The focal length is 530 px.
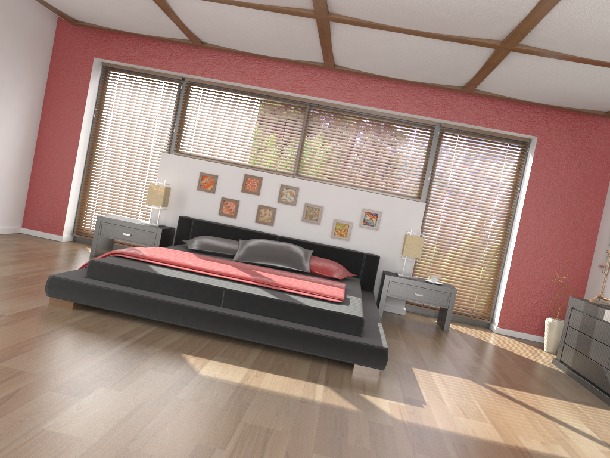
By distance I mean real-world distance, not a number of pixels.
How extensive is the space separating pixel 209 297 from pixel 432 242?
3.15 metres

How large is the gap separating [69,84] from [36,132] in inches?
26.0

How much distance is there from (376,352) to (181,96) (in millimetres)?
4095

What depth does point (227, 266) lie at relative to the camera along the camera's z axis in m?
4.01

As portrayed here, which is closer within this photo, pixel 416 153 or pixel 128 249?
pixel 128 249

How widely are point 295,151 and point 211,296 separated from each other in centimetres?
287

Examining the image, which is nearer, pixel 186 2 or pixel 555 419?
pixel 555 419

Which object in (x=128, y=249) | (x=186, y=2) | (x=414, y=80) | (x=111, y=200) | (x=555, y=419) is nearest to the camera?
(x=555, y=419)

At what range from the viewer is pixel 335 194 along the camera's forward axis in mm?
5612

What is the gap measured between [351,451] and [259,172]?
3927 mm

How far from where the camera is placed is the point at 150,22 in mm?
4978

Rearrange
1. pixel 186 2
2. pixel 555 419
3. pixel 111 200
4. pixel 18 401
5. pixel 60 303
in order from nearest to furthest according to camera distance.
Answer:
pixel 18 401, pixel 555 419, pixel 60 303, pixel 186 2, pixel 111 200

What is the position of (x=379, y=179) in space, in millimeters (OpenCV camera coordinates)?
(822, -551, 5855)

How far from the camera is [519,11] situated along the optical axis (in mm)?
3266

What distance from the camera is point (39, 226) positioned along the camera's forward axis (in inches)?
237

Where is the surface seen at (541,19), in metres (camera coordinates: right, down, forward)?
(1.49, -1.32, 3.32)

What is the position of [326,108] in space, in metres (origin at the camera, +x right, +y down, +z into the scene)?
(0.24, -1.34, 5.89)

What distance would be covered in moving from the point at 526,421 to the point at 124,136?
5112 mm

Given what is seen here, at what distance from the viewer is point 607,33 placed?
3252 millimetres

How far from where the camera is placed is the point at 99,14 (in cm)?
495

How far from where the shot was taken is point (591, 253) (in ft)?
18.0

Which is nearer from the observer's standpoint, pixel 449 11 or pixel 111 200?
pixel 449 11

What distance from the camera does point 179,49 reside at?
583cm
